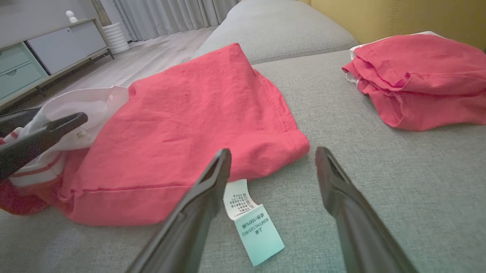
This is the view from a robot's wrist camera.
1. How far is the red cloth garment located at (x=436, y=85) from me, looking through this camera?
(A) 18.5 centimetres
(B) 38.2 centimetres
A
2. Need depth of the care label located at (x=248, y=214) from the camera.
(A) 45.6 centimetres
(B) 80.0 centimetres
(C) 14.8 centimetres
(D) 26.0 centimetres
C
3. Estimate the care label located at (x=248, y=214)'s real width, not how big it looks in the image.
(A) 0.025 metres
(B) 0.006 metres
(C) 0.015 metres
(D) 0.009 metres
A
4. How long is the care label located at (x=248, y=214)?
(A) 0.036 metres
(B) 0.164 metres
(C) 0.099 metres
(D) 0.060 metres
D
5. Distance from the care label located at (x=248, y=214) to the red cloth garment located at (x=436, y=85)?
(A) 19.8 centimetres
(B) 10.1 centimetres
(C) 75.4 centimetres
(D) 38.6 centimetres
A
